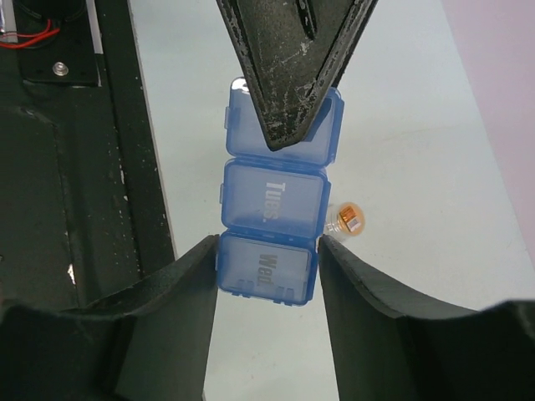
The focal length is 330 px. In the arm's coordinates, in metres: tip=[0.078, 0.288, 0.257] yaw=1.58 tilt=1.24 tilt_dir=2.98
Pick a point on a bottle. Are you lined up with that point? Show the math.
Bottle: at (344, 223)
Going straight down, the gripper lands at: (268, 239)
Error right in the picture ≈ 0.159 m
Error up in the picture ≈ 0.059 m
Picture right, in the arm's axes = (cos(yaw), sin(yaw)) = (cos(1.58), sin(1.58)) = (-0.009, 1.000)
Picture up, in the arm's axes = (-sin(yaw), cos(yaw)) = (-1.000, -0.009)
Move = error right × picture right + error up × picture up = 0.159 × (-0.009, 1.000) + 0.059 × (-1.000, -0.009) = (-0.060, 0.158) m
Goal = tip + move = (0.078, 0.288) + (-0.060, 0.158) = (0.018, 0.446) m
Distance to move = √((-0.060)² + 0.158²) = 0.169 m
Lined up (within 0.02 m)? 0.169 ≥ 0.02, so no
